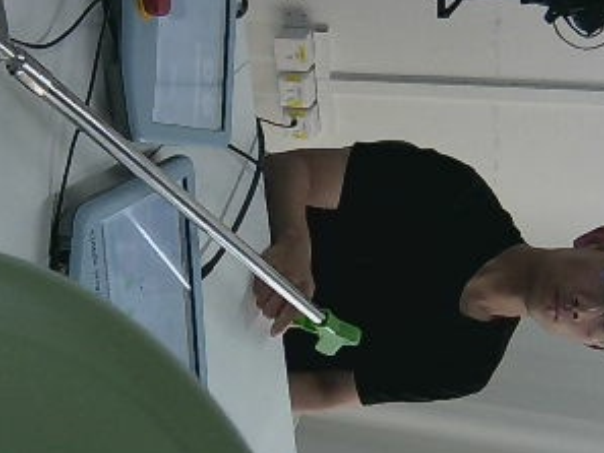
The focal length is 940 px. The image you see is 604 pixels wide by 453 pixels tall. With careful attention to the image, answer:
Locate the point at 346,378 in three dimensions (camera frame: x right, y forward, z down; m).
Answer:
(0.077, 1.633, 0.265)

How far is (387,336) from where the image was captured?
5.132ft

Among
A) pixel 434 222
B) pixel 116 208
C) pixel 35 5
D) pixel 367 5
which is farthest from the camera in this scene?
pixel 367 5

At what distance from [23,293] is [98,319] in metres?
0.019

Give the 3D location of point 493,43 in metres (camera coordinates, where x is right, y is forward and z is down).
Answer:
(0.457, 2.292, -0.438)

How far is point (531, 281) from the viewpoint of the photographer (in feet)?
4.819

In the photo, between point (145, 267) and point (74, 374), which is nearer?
point (74, 374)

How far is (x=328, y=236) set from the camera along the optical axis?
4.976 ft

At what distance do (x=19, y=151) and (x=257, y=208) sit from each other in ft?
1.672

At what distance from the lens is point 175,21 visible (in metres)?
0.896

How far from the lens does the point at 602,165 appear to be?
7.729 feet

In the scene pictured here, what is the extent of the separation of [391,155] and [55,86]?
0.904 meters

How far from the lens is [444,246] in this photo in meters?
1.529

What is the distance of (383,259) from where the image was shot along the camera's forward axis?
1524 millimetres

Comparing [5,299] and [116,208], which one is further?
[116,208]

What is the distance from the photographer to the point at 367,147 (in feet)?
5.063

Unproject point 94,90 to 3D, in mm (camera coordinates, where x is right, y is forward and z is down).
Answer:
(-181, 822, -119)

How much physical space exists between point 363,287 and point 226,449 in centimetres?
132.9

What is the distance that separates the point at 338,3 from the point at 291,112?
32.6cm

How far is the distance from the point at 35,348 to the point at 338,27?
2.244 m

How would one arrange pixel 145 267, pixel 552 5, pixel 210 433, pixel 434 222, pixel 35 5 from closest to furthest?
pixel 210 433 → pixel 35 5 → pixel 145 267 → pixel 552 5 → pixel 434 222

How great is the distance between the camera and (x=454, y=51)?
233.5 cm

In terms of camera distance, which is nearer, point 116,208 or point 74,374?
point 74,374
